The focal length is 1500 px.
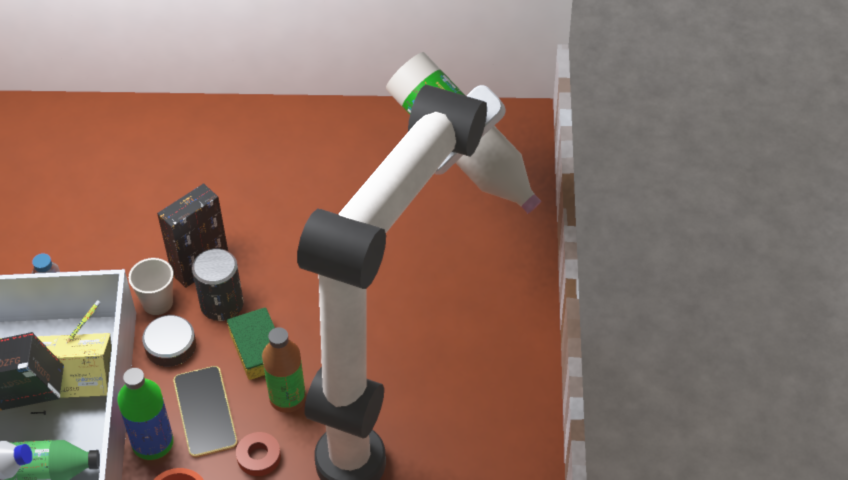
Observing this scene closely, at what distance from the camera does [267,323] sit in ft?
8.13

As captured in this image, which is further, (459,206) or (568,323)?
(459,206)

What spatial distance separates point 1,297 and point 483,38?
3.163 feet

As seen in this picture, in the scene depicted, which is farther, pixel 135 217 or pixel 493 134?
pixel 135 217

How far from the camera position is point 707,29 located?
13.479ft

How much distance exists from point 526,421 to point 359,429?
13.45 inches

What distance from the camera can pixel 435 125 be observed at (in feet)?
6.97

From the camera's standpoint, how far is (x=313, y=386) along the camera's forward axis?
218.3 centimetres

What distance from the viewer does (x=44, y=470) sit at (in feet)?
7.50

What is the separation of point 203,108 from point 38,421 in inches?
28.48

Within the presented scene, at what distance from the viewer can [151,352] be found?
2.45 m

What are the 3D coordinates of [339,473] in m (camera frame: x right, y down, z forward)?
(-0.130, 0.358, 2.301)

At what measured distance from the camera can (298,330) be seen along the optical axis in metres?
2.51

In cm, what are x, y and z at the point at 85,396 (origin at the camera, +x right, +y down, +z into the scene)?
(-54.9, 25.4, 243.3)

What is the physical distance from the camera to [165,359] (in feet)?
8.04

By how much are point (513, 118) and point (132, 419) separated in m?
0.96
